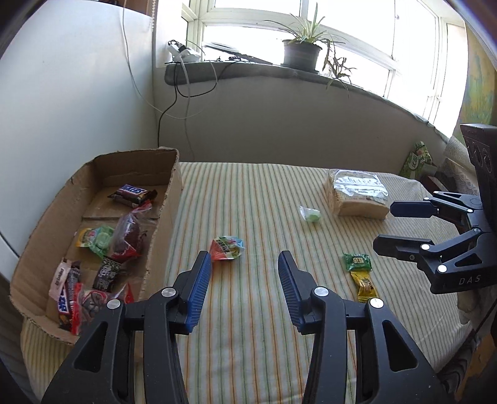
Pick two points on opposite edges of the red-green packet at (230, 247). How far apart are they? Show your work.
Physical size ≈ 3.7 cm
Opposite edges: (209, 249), (243, 246)
Size in the image = √((243 - 209)² + (249 - 246)²) = 34 px
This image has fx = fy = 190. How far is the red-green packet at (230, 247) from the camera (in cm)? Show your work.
Distance = focal length · physical size / size in the image = 190 · 3.7 / 34 = 20.7 cm
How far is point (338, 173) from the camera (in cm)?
28.6
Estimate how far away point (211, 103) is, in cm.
54.7
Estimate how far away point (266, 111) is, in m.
0.58
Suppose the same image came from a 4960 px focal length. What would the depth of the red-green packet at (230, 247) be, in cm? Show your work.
Distance = focal length · physical size / size in the image = 4960 · 3.7 / 34 = 539.8 cm
